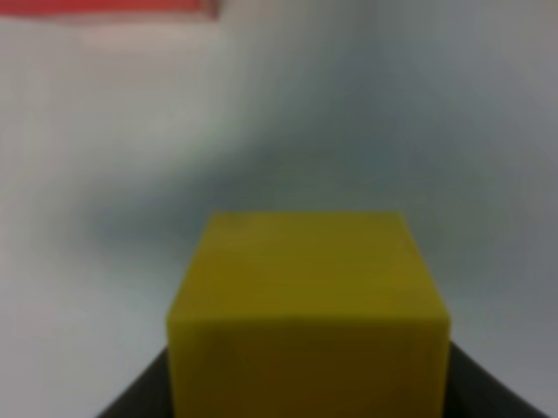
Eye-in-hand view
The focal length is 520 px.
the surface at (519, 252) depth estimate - 16.3 centimetres
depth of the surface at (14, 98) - 15.3 centimetres
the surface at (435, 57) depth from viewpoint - 14.9 centimetres
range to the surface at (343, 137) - 15.5 centimetres
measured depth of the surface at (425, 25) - 14.7 centimetres
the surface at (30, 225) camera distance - 16.2 centimetres
